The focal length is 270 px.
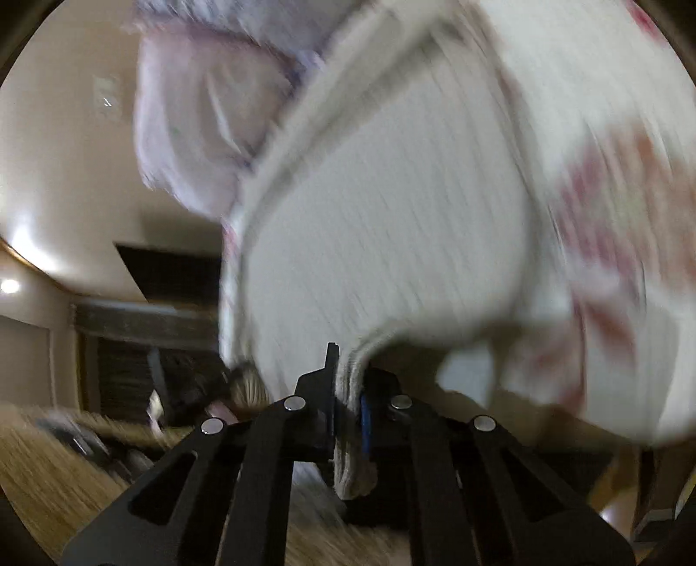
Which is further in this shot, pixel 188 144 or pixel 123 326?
pixel 123 326

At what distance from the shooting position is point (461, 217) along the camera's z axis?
0.10 m

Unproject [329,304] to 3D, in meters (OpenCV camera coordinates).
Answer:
(-0.012, 0.014, 0.192)

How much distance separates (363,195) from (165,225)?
1.16m

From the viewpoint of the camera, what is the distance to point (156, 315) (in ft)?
8.73

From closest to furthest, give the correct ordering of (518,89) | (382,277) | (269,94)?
(518,89), (382,277), (269,94)

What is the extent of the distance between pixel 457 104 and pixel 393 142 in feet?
0.15

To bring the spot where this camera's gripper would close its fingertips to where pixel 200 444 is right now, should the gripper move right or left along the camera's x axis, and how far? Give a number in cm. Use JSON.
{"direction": "left", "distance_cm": 3.9}

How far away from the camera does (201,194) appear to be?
1.887 ft

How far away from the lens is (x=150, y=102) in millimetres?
318

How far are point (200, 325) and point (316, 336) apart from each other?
323.3cm

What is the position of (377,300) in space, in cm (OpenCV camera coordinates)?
(1.7, 0.8, 14.7)

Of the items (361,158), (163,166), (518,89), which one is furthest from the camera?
(163,166)

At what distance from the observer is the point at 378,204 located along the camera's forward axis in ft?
0.51

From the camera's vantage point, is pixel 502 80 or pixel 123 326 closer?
pixel 502 80

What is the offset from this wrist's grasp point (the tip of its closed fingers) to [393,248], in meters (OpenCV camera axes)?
(0.024, -0.056, 0.011)

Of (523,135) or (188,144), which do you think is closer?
(523,135)

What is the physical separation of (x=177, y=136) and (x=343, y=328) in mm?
522

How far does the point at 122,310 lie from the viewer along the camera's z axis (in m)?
2.45

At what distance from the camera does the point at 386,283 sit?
0.14 metres

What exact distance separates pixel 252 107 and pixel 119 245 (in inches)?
41.78

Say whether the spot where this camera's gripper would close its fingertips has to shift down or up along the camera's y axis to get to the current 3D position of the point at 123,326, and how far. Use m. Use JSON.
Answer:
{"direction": "down", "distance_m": 0.471}

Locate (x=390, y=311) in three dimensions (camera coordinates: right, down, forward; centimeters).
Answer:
(2.3, 1.4, 13.8)

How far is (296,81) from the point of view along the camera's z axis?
36.1cm

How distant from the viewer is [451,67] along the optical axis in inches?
4.54

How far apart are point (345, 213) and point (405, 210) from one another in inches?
2.46

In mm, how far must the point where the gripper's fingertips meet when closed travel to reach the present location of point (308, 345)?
97
